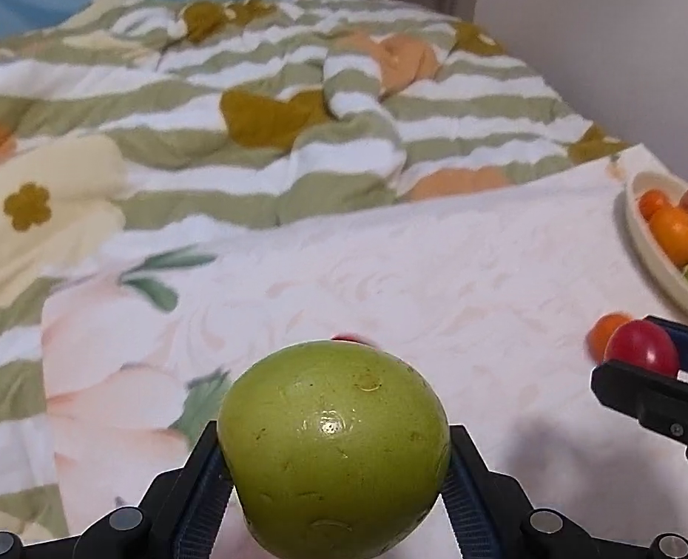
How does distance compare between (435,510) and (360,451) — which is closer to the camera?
(360,451)

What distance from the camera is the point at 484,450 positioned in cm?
23.0

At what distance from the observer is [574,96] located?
104.4 centimetres

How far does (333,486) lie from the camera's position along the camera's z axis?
0.077 meters

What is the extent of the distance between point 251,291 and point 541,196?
0.277 m

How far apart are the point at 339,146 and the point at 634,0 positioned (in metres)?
0.873

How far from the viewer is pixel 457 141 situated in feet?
2.427

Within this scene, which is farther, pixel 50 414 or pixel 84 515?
pixel 50 414

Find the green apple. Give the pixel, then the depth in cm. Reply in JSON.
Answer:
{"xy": [333, 451], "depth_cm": 7.8}

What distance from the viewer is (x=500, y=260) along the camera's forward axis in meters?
0.319

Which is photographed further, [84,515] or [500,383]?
[500,383]

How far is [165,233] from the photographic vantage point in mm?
508

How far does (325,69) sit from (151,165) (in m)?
0.349

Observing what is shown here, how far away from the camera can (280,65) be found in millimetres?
781

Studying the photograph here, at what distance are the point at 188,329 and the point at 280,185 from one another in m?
0.366

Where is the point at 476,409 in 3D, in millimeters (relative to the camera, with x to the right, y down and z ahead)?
(76, 73, 245)

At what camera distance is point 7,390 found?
35.8 centimetres

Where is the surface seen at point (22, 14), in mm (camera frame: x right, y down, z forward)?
(-906, -787, 894)
